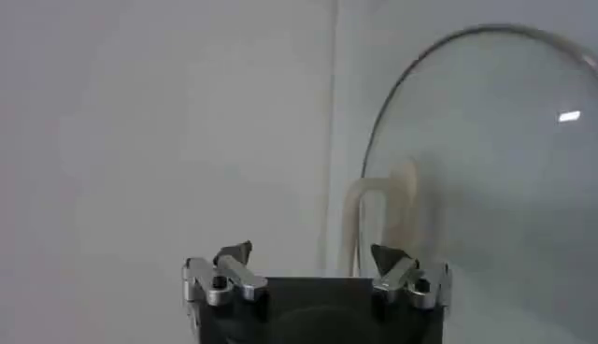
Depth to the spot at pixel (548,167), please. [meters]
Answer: 0.148 m
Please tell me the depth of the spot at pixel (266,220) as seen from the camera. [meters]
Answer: 0.534 m
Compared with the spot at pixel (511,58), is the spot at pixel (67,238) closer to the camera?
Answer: no
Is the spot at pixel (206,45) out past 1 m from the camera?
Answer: no
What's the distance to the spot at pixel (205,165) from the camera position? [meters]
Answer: 0.517 m
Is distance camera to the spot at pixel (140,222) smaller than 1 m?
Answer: yes
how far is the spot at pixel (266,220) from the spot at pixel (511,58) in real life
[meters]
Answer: 0.430 m
